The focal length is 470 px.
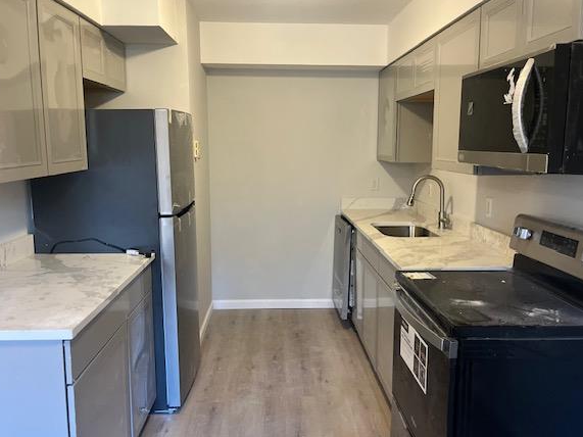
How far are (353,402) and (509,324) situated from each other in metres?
1.57

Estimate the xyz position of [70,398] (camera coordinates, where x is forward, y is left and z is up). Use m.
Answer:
(1.55, 0.72, -0.59)

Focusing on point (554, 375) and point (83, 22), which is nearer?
point (554, 375)

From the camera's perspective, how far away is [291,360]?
329cm

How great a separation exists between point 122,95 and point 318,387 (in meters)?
2.22

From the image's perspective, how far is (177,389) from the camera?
2622 millimetres

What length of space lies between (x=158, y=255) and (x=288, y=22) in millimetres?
2139

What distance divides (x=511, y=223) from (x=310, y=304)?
2275mm

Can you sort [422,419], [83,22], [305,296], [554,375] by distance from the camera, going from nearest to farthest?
[554,375] < [422,419] < [83,22] < [305,296]

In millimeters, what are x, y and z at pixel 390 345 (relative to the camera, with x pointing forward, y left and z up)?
(2445, -513, -658)

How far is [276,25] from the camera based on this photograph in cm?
359

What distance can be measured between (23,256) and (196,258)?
1012 mm

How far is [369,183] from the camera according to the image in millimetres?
4175

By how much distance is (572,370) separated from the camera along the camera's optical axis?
4.67 ft

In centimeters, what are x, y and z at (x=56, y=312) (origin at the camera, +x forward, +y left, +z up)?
(161, 80, -32)

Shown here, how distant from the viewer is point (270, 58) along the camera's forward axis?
363 cm

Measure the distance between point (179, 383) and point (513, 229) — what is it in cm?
192

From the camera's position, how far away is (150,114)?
7.72ft

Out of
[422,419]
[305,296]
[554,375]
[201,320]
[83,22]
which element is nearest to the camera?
[554,375]

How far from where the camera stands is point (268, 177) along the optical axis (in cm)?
414

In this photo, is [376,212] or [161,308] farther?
[376,212]

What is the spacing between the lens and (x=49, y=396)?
154 centimetres

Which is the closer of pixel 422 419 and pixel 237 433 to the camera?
pixel 422 419
